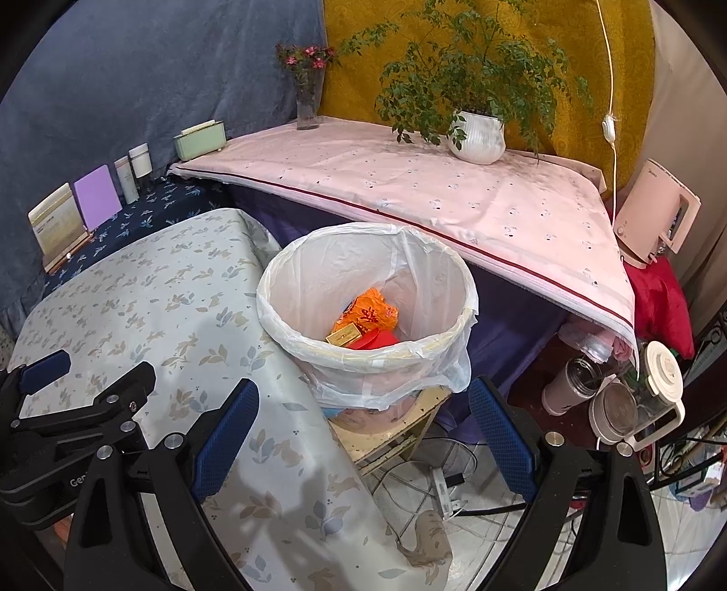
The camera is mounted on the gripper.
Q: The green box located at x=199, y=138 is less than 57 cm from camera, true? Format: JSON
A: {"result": false}
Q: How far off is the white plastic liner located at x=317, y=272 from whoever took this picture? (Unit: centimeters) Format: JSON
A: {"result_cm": 41.8}
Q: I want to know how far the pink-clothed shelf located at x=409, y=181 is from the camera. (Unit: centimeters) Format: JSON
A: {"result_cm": 49.3}
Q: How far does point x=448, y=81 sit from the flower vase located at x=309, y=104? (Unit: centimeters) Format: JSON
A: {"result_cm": 65.2}
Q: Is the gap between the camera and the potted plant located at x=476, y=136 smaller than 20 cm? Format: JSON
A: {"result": false}
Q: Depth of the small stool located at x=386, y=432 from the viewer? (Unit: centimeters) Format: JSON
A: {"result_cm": 43.7}
